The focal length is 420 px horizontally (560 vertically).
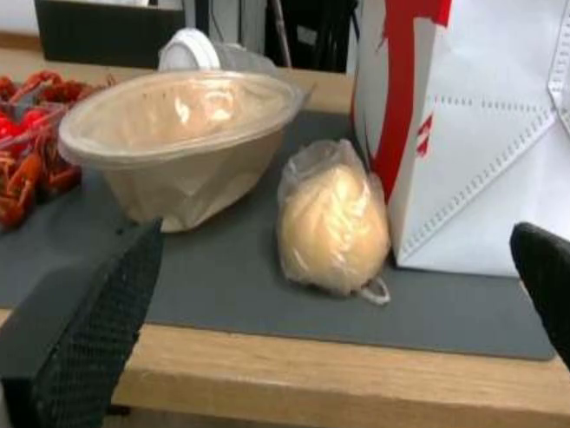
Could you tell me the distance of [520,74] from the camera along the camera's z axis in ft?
0.823

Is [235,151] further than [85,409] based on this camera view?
Yes

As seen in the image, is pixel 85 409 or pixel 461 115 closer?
pixel 85 409

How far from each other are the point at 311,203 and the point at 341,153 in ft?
0.159

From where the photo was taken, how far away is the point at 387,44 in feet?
1.074

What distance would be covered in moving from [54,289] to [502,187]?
26.8 centimetres

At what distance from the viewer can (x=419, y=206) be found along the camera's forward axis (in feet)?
0.916

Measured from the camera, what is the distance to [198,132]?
0.400 meters

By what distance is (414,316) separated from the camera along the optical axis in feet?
0.847

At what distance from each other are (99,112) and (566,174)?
34.9 cm

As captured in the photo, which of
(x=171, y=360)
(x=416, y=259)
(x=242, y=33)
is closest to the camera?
(x=171, y=360)

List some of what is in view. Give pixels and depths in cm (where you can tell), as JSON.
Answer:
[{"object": "takeout bag", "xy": [542, 72], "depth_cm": 25.0}, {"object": "beige lidded bowl", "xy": [181, 134]}, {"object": "wrapped beige ball", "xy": [333, 223], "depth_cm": 26.7}]

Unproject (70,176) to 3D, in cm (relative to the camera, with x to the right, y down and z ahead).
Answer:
(-19.1, -2.5, 38.0)

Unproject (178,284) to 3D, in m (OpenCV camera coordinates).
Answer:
(-0.069, 0.034, 0.276)

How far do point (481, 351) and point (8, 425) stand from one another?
0.231 meters

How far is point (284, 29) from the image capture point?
253.4 centimetres

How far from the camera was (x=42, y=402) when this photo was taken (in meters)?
0.072

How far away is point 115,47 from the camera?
0.736 m
